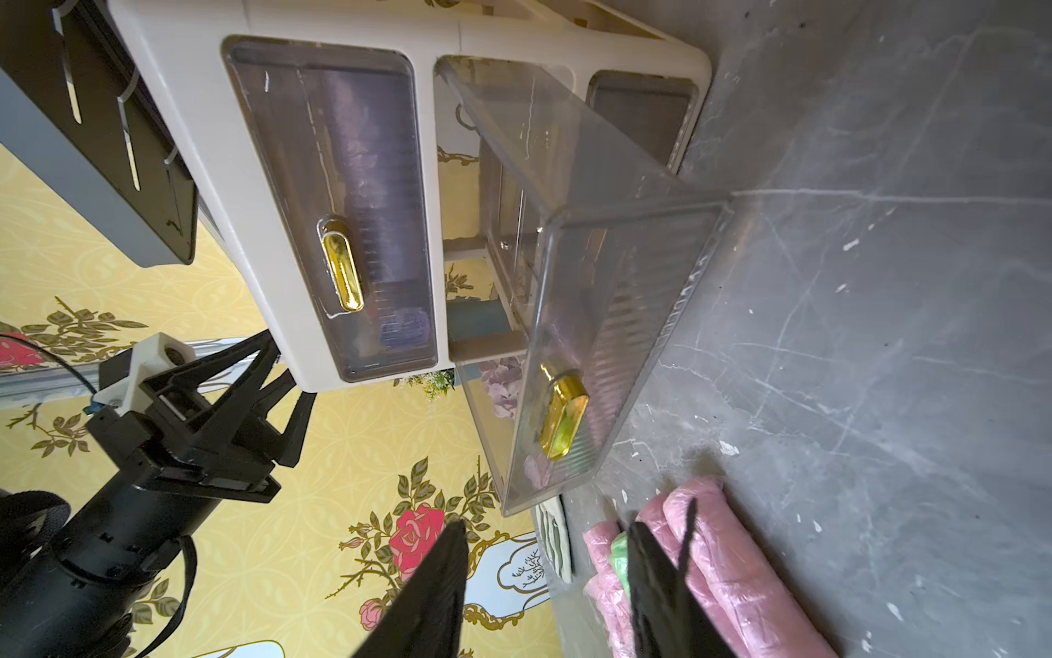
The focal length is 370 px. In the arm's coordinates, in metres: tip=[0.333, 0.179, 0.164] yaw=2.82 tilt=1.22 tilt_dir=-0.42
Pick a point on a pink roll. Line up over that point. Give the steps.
Pink roll: pixel (761, 608)
Spot straight below the gripper: (918, 419)
Offset right in the picture ≈ -0.020 m
Offset up in the picture ≈ -0.118 m
Picture right, in the arm's axes = (cos(yaw), sin(yaw)) = (cos(2.82), sin(2.82)) = (-0.949, 0.316)
Picture up, in the arm's axes = (-sin(yaw), cos(yaw)) = (-0.316, -0.949)
Move = offset right × picture right + offset up × picture up = -0.020 × (-0.949, 0.316) + (-0.118) × (-0.316, -0.949) = (0.056, 0.106) m
Goal = tip + move = (0.333, 0.179) + (0.056, 0.106) = (0.389, 0.285) m
Distance to move = √(0.056² + 0.106²) = 0.120 m
Lined up already (within 0.02 m)? 0.120 ≥ 0.02, so no
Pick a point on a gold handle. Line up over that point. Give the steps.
Gold handle: pixel (334, 231)
Spot straight below the gripper: (918, 419)
Offset right in the picture ≈ -0.152 m
Offset up in the picture ≈ 0.057 m
Picture right, in the arm's axes = (cos(yaw), sin(yaw)) = (cos(2.82), sin(2.82)) = (-0.949, 0.316)
Picture up, in the arm's axes = (-sin(yaw), cos(yaw)) = (-0.316, -0.949)
Move = offset right × picture right + offset up × picture up = -0.152 × (-0.949, 0.316) + 0.057 × (-0.316, -0.949) = (0.126, -0.102) m
Goal = tip + move = (0.333, 0.179) + (0.126, -0.102) = (0.459, 0.077) m
Distance to move = √(0.126² + (-0.102)²) = 0.162 m
Lined up already (within 0.02 m)? 0.162 ≥ 0.02, so no
